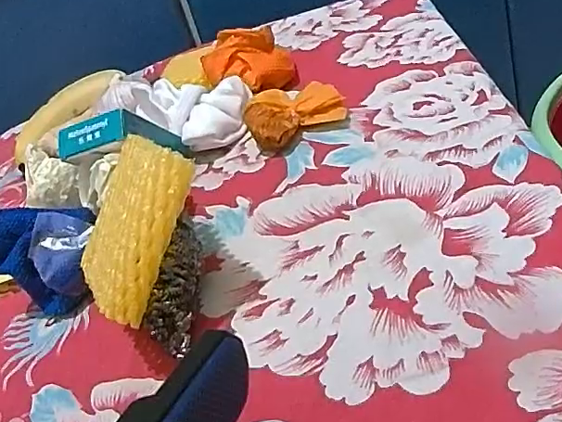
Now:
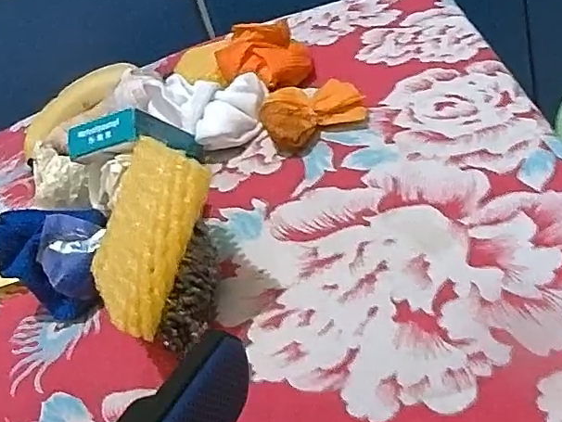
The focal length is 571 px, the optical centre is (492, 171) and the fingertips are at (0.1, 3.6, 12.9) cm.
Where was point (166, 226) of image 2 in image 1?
[151, 218]
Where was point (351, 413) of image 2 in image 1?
[329, 396]
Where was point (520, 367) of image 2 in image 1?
[492, 350]
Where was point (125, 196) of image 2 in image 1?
[113, 192]
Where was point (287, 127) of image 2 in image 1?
[270, 127]
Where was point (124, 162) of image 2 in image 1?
[112, 161]
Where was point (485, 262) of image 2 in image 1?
[459, 252]
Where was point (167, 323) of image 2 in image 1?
[153, 312]
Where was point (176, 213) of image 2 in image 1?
[161, 205]
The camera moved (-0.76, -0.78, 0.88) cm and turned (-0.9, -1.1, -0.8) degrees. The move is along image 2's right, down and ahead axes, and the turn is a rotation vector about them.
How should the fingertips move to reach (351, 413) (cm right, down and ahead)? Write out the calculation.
In image 1: (329, 396)
Lens distortion: large, but it mostly cancels out here
Corrected for the turn = (329, 396) rotated by (0.9, 1.1, 0.8) degrees = (339, 382)
Shift in y = 382 − 413 = -31 px
Pixels from centre = 382 − 171 = 211 px
Depth = (focal length × move down − pixels from centre × move ahead) ÷ shift = (571 × (-0.78) − 211 × 0.88) ÷ (-31) = (-445.38 − 185.68) ÷ (-31) = -631.06 ÷ (-31) = 20.4 cm
Right of the camera ≈ -5.5 cm
Down from the camera ≈ 9.4 cm
From the fingertips = (right, down, depth) − fingertips = (-5.5, 9.4, 20.4) − (0.1, 3.6, 12.9) = (-5.6, 5.8, 7.5) cm
Would closing now pinch that exact spot? no
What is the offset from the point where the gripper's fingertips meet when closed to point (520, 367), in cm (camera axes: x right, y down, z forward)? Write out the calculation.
In image 1: (492, 350)
Lens distortion: too large to triangulate
Depth by eye ≈ 20.3 cm
Right of the camera ≈ 1.0 cm
Down from the camera ≈ 7.3 cm
From the fingertips = (right, down, depth) − fingertips = (1.0, 7.3, 20.3) − (0.1, 3.6, 12.9) = (0.9, 3.7, 7.4) cm
Would closing now pinch that exact spot? no
